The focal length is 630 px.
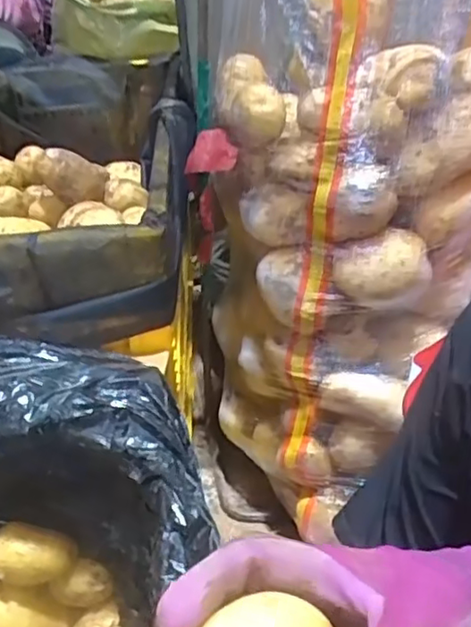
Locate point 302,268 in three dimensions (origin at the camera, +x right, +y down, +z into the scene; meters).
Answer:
(0.070, -0.047, 0.686)

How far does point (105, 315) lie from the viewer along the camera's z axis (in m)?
0.583

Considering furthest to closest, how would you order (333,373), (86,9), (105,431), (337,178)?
(86,9)
(333,373)
(337,178)
(105,431)

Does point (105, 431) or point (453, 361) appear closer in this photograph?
point (105, 431)

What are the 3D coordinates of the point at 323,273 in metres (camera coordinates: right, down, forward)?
(0.090, -0.040, 0.670)

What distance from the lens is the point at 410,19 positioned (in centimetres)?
63.2

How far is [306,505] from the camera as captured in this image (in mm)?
740

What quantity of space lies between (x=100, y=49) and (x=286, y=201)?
25.49 inches

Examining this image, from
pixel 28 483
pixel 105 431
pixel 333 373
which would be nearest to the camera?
pixel 105 431

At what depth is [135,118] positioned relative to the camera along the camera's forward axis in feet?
3.809

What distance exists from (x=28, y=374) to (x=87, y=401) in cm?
6.7

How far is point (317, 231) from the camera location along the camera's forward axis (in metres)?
0.657

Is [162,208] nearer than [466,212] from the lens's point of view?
Yes

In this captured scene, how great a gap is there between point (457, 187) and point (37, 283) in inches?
16.42

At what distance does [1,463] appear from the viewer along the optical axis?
553mm

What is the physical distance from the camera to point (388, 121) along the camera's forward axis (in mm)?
619

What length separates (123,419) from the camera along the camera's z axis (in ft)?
1.505

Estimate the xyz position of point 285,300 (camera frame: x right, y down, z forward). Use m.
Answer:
(0.054, -0.013, 0.699)

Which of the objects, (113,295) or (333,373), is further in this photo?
(333,373)

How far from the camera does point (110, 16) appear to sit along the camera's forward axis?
1.067 m

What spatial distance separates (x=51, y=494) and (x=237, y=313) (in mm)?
330

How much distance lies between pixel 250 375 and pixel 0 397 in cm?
36.0

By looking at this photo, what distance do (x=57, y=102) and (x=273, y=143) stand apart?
56.9 centimetres
